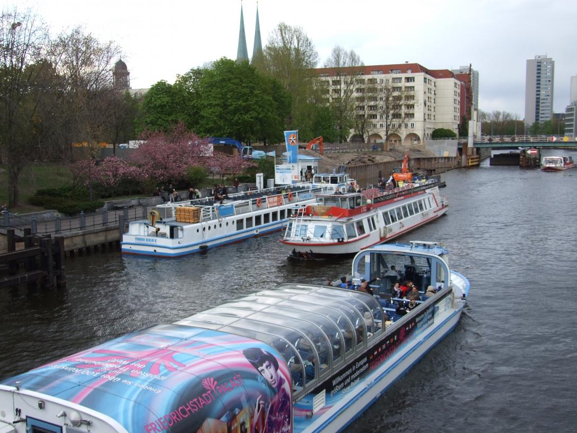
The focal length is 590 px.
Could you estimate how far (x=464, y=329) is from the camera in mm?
23357

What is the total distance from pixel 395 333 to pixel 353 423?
3151mm

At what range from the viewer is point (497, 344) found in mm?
21906

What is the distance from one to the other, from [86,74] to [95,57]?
1925 millimetres

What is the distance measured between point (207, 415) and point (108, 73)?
58.5 metres

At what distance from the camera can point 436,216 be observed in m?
53.0

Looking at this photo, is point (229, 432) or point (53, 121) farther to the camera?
point (53, 121)

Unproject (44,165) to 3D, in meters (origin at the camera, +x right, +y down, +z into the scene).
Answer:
(-24.41, -5.13, 58.74)

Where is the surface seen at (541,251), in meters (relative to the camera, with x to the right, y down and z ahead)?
(15.94, 2.23, 37.76)

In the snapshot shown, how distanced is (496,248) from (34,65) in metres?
38.2

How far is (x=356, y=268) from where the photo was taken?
22716 millimetres

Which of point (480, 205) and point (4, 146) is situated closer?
point (4, 146)

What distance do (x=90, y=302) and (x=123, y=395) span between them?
62.6ft

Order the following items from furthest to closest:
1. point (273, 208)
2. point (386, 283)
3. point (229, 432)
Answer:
point (273, 208) > point (386, 283) > point (229, 432)

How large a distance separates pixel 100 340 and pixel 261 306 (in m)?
10.1

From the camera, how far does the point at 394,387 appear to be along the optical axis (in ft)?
58.8

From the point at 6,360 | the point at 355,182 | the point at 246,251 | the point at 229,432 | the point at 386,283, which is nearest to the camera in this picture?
the point at 229,432

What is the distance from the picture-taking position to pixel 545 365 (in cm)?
1994

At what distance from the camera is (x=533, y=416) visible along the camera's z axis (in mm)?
16539

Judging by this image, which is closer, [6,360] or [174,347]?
[174,347]

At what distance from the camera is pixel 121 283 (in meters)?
30.5

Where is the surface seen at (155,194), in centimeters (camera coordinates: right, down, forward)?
(-1268, -210, 5622)

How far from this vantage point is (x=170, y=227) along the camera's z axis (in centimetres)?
3761
